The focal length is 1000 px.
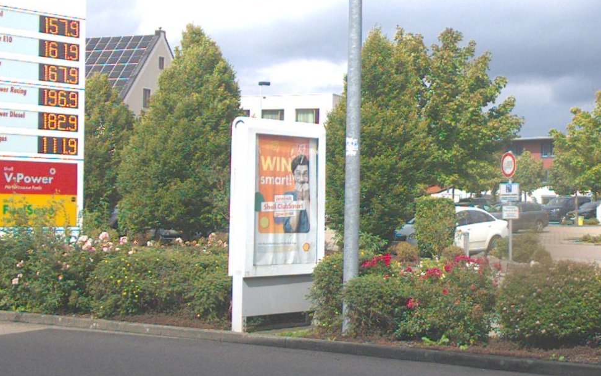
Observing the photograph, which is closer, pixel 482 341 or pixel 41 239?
pixel 482 341

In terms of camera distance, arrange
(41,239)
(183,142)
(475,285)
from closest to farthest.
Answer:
(475,285)
(41,239)
(183,142)

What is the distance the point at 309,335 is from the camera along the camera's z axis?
470 inches

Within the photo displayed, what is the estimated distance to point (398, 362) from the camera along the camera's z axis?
10198 millimetres

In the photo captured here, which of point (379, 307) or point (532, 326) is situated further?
point (379, 307)

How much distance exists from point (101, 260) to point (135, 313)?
4.82ft

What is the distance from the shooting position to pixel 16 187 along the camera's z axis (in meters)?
17.8

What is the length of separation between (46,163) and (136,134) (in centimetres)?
1657

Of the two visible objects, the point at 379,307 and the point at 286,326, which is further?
the point at 286,326

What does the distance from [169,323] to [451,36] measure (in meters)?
21.6

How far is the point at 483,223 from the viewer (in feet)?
97.2

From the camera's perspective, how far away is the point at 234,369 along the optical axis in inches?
390

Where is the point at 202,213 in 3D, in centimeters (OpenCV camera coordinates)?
(-314, 80, 3297)

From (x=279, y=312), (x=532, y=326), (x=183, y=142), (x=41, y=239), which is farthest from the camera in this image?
(x=183, y=142)

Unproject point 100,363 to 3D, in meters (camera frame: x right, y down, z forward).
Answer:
(-2.03, 1.72, 10.52)

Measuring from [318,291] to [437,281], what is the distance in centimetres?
171

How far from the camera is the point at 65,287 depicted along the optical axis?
14504mm

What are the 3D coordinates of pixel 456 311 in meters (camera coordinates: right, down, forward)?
(1.68, 1.27, 10.67)

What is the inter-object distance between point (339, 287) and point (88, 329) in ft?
11.2

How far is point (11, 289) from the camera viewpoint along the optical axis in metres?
15.2

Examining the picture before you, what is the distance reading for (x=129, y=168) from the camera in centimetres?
3432

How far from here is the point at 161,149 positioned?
32910mm

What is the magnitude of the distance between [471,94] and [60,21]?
16041 mm
